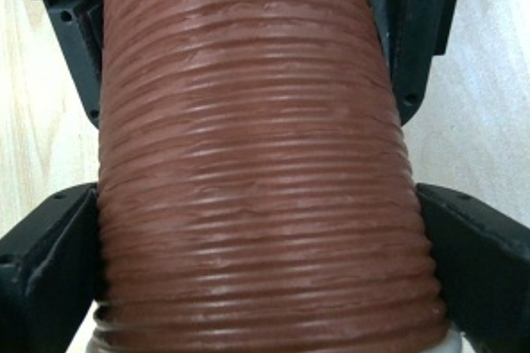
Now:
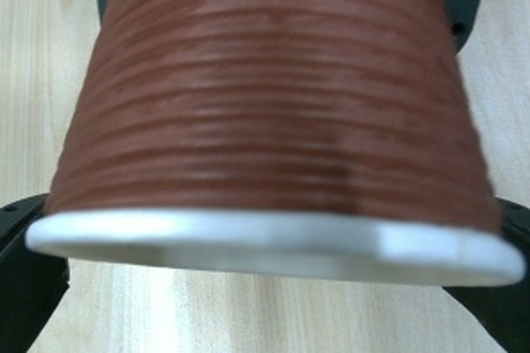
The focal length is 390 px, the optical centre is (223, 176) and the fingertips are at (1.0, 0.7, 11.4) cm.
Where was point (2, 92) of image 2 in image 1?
out of view
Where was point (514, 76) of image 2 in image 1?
[497, 50]
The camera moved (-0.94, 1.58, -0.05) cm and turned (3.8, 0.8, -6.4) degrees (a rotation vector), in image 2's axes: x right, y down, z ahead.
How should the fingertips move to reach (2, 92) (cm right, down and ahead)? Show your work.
Same point in image 1: out of view, so can't triangulate
Depth ~ 22.3 cm
Right of the camera ~ -12.8 cm
Down from the camera ~ -4.9 cm
From the fingertips = (right, down, depth) - fingertips = (-12.8, -4.9, 22.3) - (1.0, 0.7, 11.4) = (-13.8, -5.6, 10.9) cm
Is that point where the fingertips would close? no
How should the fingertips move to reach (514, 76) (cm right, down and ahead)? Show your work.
Same point in image 1: (497, 50)
Lens distortion: small
With the camera's turn undone = (497, 50) rotated by (-3.8, -0.8, 6.4) degrees = (495, 109)
Disparity in y = 109 - 76 = 33 px
Pixels from centre = 109 - 176 = -67 px
Depth = (focal length * move down - pixels from centre * move ahead) / disparity = (390 * 1.58 - (-67) * (-0.05)) / 33 = (616.2 - 3.35) / 33 = 612.85 / 33 = 18.6 cm
Right of the camera = (x - centre x) * depth / focal length = (514 - 223) * 18.6 / 390 = 13.9 cm
Down from the camera = (y - centre y) * depth / focal length = (76 - 176) * 18.6 / 390 = -4.8 cm
From the fingertips = (right, down, depth) - fingertips = (13.9, -4.8, 18.6) - (1.0, 0.7, 11.4) = (12.9, -5.5, 7.2) cm
Is that point where the fingertips would close? no
